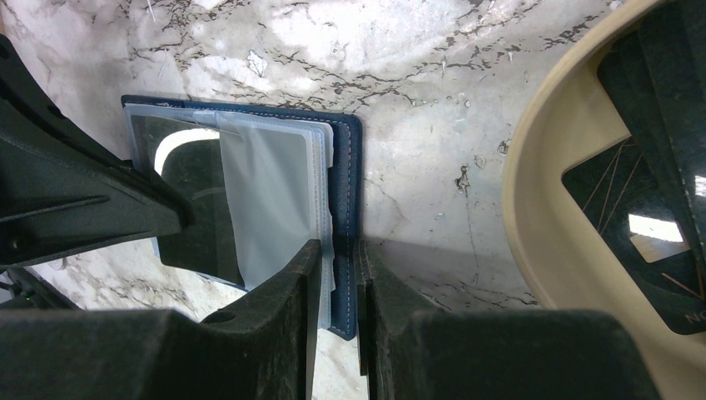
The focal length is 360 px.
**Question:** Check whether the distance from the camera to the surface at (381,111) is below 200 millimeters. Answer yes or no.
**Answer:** yes

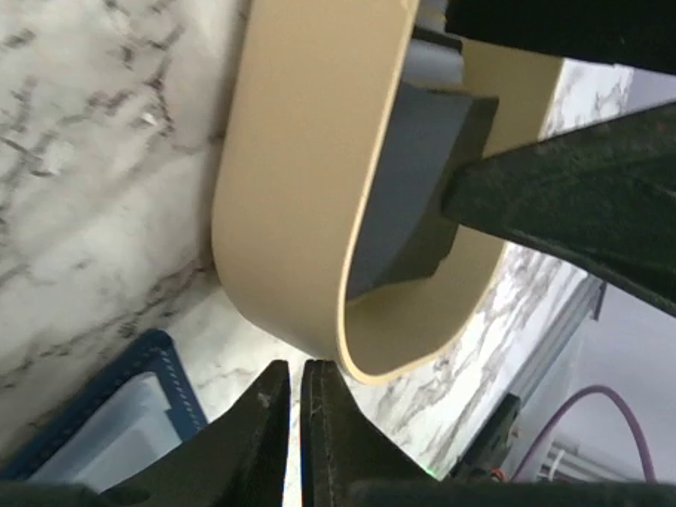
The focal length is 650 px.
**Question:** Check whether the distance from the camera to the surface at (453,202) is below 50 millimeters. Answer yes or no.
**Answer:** no

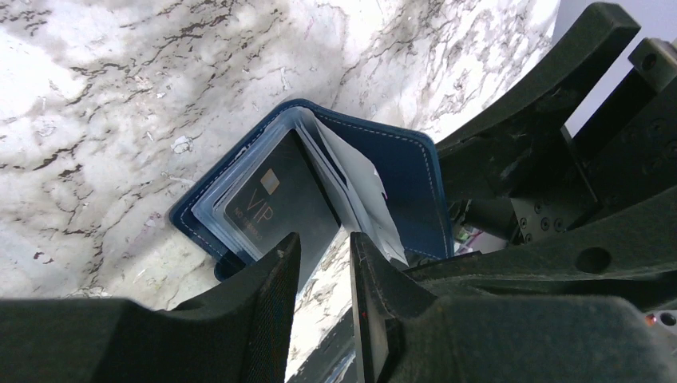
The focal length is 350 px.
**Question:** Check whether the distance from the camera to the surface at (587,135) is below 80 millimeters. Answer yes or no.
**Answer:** no

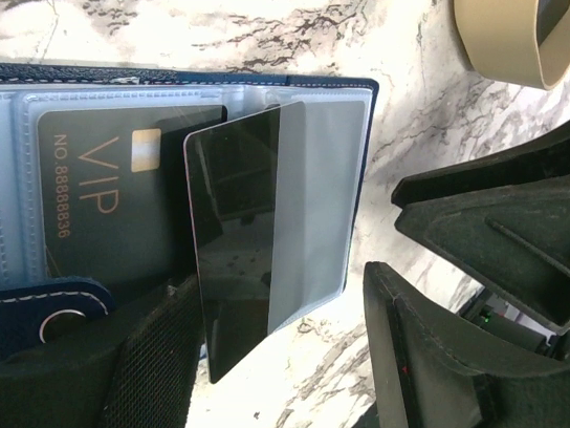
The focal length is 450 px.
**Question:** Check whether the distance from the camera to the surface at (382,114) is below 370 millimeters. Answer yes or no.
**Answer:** yes

